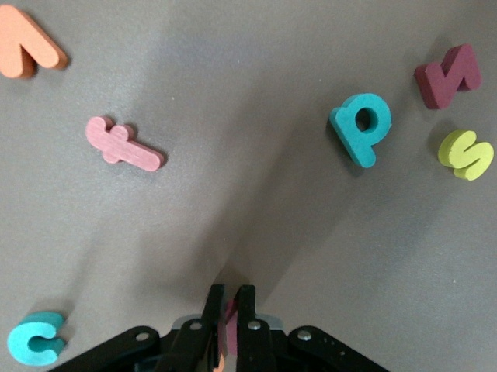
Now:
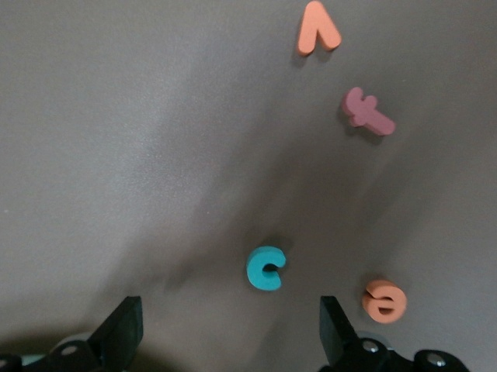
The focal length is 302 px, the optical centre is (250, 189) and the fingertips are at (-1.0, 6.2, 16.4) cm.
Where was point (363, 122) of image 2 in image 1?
[116, 159]
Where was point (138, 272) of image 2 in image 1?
out of view
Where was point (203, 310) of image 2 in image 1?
out of view
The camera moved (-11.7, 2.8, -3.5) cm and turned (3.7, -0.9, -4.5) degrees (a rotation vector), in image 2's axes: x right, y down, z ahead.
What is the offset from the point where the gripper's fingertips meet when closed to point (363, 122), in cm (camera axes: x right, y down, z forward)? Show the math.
Same point in image 1: (116, 159)
Lens distortion: small
Corrected for the turn = (116, 159) rotated by (-3.7, 0.9, 4.5) degrees = (124, 169)
Parallax in x = 124 - 363 = -239 px
Pixels from centre = 124 - 250 = -126 px
Depth = (focal length * move right - pixels from centre * move ahead) / parallax = (302 * (-11.7) - (-126) * (-3.5)) / (-239) = (-3533.4 - 441) / (-239) = -3974.4 / (-239) = 16.6 cm
Right of the camera = (x - centre x) * depth / focal length = (363 - 250) * 16.6 / 302 = 6.2 cm
Down from the camera = (y - centre y) * depth / focal length = (122 - 189) * 16.6 / 302 = -3.7 cm
Offset = (right, down, depth) - fingertips = (6.2, -3.7, 16.6) - (-1.0, 6.2, 16.4) = (7.2, -9.9, 0.2) cm
Between the fingers? no
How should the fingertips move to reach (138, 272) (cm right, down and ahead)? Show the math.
Same point in image 1: out of view, so can't triangulate
Depth: about 17.5 cm
Right of the camera = (x - centre x) * depth / focal length = (138 - 250) * 17.5 / 302 = -6.5 cm
Down from the camera = (y - centre y) * depth / focal length = (272 - 189) * 17.5 / 302 = 4.8 cm
Offset = (right, down, depth) - fingertips = (-6.5, 4.8, 17.5) - (-1.0, 6.2, 16.4) = (-5.5, -1.4, 1.1) cm
Between the fingers? no
